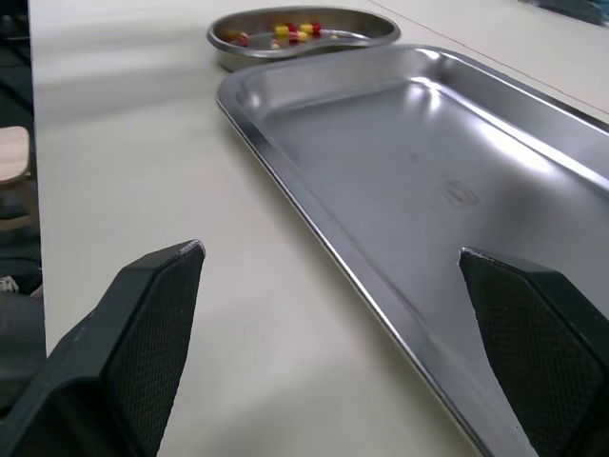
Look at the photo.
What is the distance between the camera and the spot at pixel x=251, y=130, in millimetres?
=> around 205 millimetres
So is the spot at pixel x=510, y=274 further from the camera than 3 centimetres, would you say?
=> yes
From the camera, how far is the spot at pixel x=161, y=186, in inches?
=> around 8.1 inches
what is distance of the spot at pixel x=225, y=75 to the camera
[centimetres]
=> around 30.9 centimetres
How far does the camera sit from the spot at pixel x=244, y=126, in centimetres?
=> around 20.7 centimetres
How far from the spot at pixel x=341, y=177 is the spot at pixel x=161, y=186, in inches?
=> around 4.0 inches
